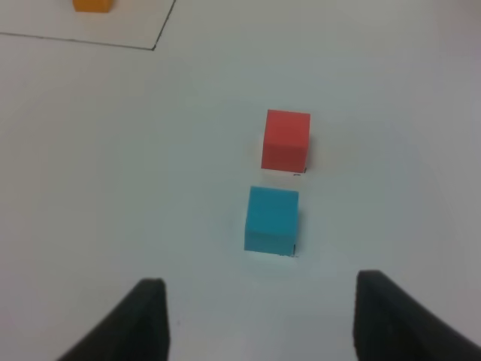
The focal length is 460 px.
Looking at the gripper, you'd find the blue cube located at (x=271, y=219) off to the right in this shot.
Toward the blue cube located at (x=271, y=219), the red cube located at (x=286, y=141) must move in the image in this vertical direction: down.
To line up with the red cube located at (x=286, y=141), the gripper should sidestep right.
